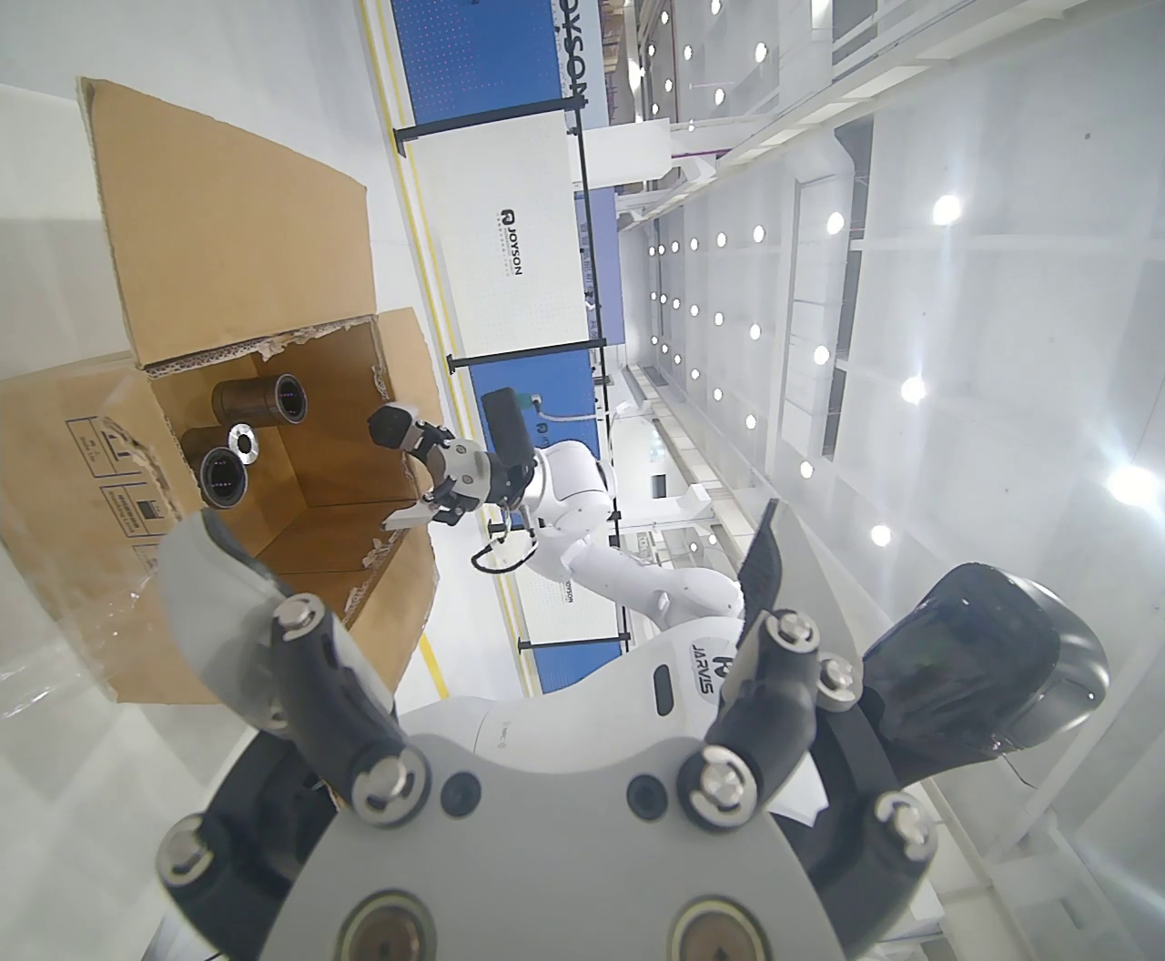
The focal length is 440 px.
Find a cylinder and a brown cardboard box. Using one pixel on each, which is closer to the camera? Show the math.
Cylinder: pixel (260, 401), depth ~ 41.3 cm
Brown cardboard box: pixel (237, 241), depth ~ 24.5 cm
Compare the depths: 24.5 < 41.3
Closer: brown cardboard box
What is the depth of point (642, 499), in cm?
802.2
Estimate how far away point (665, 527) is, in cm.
770.2
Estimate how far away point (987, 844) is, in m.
4.005
